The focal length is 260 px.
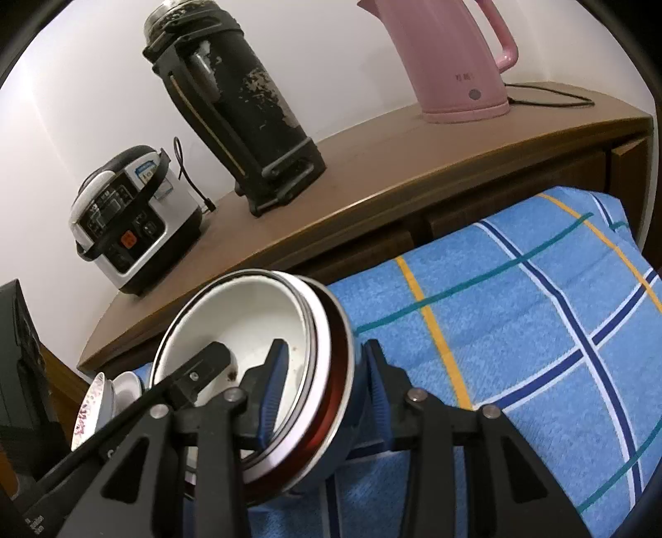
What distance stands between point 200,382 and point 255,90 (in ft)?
0.92

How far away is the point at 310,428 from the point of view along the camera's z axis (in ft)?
0.24

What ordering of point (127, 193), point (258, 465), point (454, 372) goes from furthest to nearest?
point (127, 193)
point (454, 372)
point (258, 465)

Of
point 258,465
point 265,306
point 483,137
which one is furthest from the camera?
point 483,137

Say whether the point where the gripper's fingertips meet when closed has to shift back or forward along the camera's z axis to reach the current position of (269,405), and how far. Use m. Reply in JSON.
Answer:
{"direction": "back", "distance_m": 0.052}

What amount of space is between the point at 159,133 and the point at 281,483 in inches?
27.06

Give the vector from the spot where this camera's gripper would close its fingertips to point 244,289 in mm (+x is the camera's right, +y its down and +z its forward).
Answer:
(-45, -33, 9)

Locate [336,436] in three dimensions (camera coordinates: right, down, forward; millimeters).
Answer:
(4, 51, 73)

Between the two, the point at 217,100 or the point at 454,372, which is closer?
the point at 454,372

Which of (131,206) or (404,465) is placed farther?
(131,206)

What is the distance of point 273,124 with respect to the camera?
23.6 centimetres

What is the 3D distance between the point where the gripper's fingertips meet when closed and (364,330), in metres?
0.04

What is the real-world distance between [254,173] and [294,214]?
70 millimetres

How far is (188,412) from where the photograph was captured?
0.07 metres

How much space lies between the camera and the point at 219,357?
14.4 cm

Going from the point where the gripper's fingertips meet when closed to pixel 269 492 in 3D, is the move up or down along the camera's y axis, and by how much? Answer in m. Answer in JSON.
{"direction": "down", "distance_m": 0.033}

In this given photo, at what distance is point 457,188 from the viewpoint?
0.18 metres

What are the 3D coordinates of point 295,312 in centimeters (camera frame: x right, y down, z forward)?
(-1.4, 1.5, 13.0)

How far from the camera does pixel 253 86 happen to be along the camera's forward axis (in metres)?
0.21

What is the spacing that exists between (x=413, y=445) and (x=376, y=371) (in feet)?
0.11

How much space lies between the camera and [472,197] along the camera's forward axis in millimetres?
194

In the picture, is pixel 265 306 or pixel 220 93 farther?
pixel 220 93

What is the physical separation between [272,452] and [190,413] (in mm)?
32

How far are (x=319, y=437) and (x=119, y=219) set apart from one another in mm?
363

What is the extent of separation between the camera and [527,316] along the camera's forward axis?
110 mm

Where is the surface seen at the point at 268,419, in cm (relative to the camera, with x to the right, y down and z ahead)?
(-1.8, 4.4, 7.2)

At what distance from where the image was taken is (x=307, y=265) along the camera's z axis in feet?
0.76
